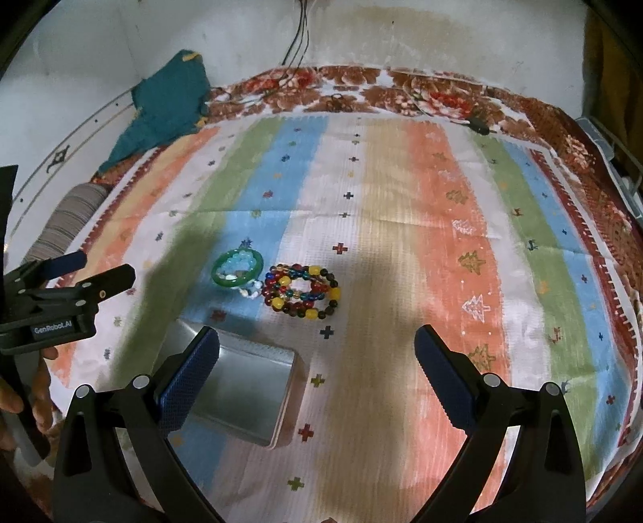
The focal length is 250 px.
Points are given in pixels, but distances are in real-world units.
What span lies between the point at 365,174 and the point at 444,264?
21.7cm

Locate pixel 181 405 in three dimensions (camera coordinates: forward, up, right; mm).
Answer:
(69, -52, -51)

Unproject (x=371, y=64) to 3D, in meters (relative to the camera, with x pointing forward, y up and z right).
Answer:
(0.679, 0.730, 0.188)

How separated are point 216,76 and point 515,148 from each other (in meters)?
1.16

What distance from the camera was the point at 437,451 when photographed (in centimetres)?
17.5

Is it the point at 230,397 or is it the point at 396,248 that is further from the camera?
the point at 396,248

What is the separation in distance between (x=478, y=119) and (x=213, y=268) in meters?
0.79

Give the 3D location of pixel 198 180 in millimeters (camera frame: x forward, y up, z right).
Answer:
(479, 182, -270)

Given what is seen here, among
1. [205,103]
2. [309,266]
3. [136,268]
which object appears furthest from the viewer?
[205,103]

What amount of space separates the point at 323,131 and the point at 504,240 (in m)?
0.46

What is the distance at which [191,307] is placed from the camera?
11.89 inches

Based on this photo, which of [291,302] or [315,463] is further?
[291,302]

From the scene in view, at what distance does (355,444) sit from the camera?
191 millimetres

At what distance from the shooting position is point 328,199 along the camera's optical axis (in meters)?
0.39

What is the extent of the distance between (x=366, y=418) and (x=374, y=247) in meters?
0.21

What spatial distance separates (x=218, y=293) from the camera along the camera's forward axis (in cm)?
31.4

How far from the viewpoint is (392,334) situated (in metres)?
0.26

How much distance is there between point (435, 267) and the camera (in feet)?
0.99

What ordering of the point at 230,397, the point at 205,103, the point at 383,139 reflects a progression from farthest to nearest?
the point at 205,103 > the point at 383,139 > the point at 230,397

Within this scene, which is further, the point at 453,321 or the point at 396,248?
the point at 396,248

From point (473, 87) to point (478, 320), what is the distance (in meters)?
0.87

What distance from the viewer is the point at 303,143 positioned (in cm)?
50.9

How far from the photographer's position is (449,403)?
7.3cm
